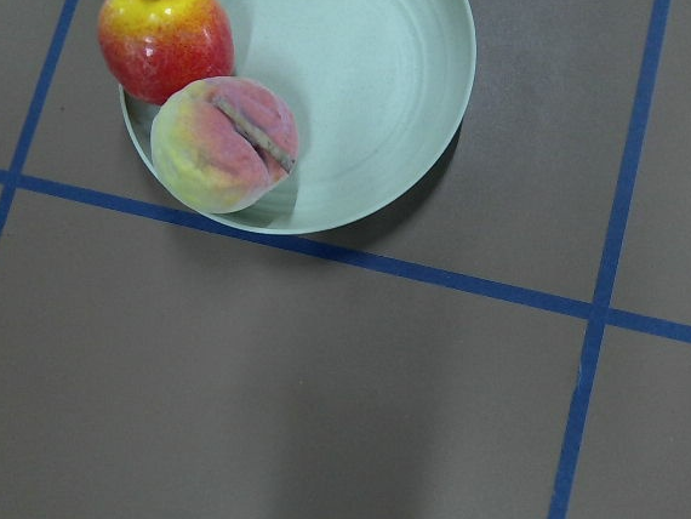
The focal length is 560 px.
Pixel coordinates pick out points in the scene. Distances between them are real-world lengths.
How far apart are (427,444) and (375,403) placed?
0.134ft

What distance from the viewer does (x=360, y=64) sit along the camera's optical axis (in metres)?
0.375

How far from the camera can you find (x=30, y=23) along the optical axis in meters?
0.413

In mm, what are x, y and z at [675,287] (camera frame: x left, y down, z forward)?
(-204, 18, 340)

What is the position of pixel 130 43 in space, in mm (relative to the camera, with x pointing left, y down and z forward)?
(120, -121, 314)

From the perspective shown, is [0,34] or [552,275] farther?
[0,34]

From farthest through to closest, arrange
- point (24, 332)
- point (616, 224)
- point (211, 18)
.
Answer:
point (24, 332) → point (616, 224) → point (211, 18)

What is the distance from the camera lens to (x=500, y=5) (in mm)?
373

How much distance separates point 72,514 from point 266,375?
0.516ft

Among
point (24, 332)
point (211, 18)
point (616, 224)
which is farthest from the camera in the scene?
point (24, 332)

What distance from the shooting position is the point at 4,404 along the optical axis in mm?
383

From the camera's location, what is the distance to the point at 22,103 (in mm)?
406

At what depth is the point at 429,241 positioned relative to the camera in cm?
36.1

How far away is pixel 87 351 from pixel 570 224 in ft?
1.076

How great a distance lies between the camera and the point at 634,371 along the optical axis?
0.338 meters

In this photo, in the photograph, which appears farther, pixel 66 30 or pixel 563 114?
pixel 66 30

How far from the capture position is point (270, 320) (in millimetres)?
368

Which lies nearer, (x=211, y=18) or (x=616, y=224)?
(x=211, y=18)

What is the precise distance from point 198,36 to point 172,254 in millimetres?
141

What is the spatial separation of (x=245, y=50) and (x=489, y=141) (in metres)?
0.177

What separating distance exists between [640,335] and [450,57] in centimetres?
21.0

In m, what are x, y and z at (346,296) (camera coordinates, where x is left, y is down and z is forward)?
(0.000, 0.024, 0.364)

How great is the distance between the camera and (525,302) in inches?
13.78
